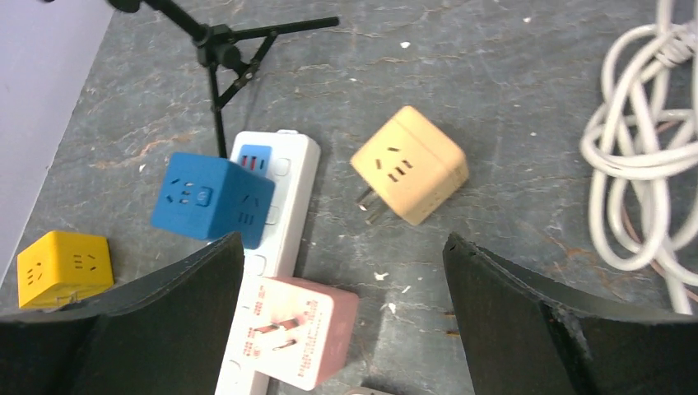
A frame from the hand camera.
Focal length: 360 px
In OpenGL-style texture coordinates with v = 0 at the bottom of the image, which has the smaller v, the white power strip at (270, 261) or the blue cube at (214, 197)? The white power strip.
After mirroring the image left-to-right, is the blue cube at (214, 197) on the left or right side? Right.
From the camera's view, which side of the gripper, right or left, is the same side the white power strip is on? Left.
